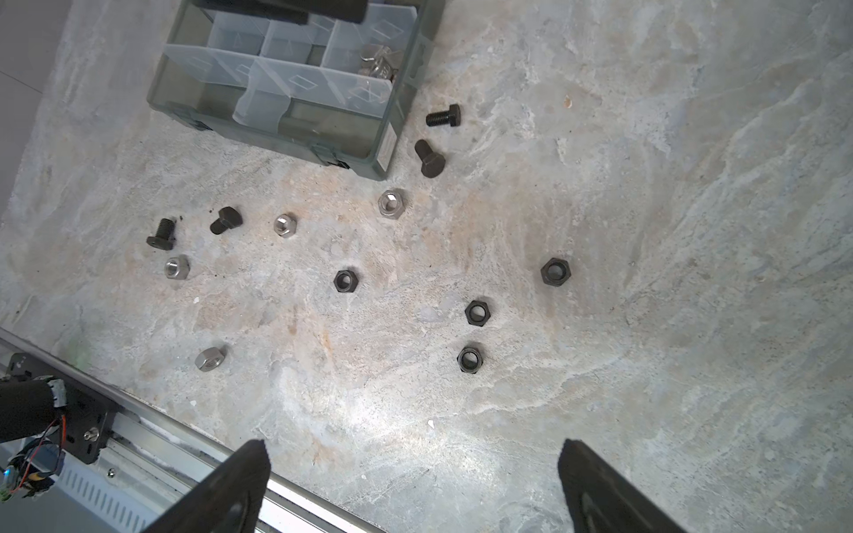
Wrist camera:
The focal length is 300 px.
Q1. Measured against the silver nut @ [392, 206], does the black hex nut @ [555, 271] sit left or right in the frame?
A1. right

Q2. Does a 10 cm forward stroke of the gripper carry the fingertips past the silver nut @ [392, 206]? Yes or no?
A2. no

